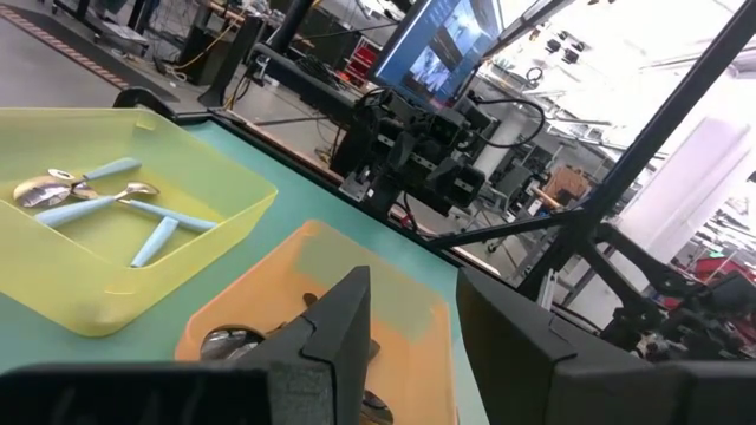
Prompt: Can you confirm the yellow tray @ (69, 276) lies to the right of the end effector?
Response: no

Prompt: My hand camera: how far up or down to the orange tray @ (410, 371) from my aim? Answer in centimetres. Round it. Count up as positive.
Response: -24

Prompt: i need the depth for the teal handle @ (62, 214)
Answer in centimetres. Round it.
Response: 33

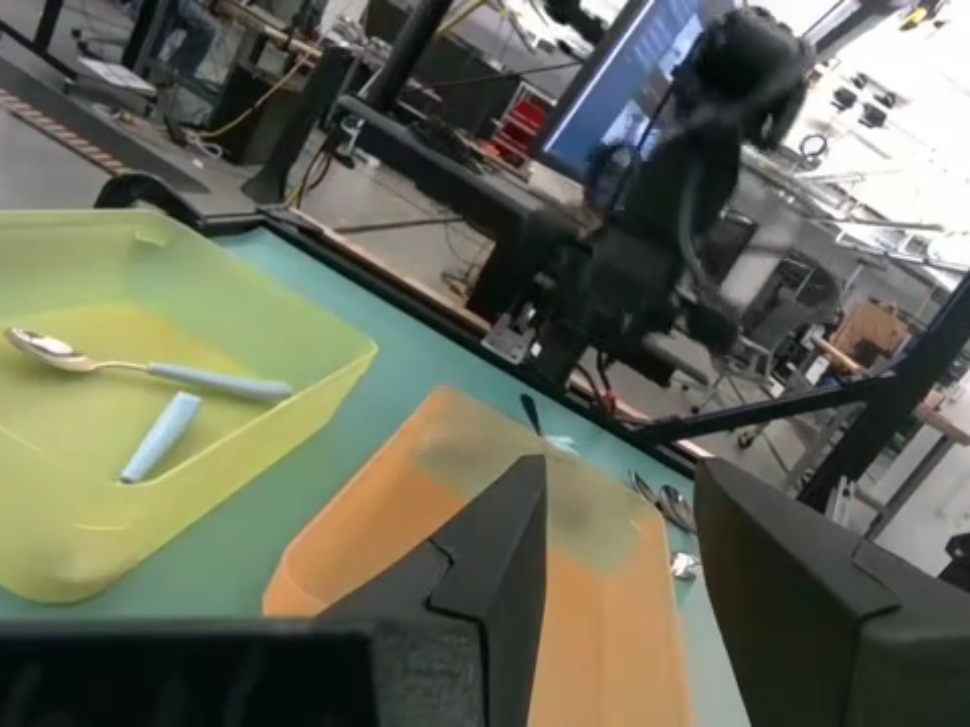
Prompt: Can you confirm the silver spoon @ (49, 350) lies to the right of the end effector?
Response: no

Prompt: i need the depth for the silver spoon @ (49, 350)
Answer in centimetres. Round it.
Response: 36

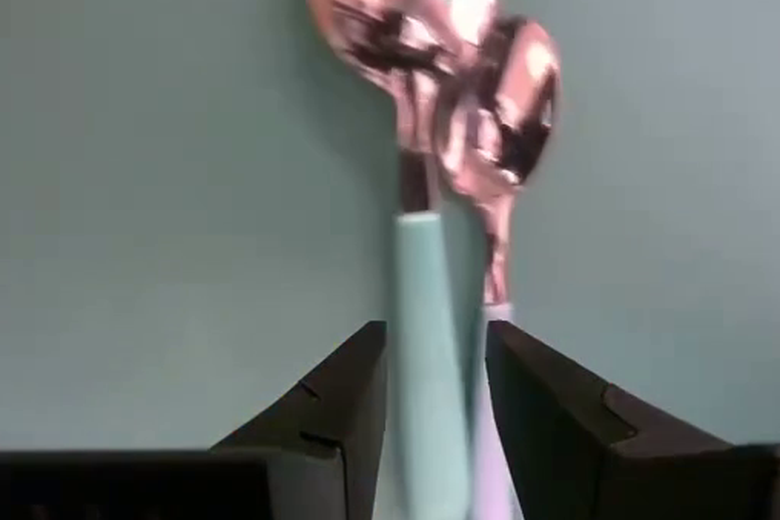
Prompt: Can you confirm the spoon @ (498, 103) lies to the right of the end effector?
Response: yes

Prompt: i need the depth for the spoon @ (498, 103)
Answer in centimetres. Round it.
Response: 13

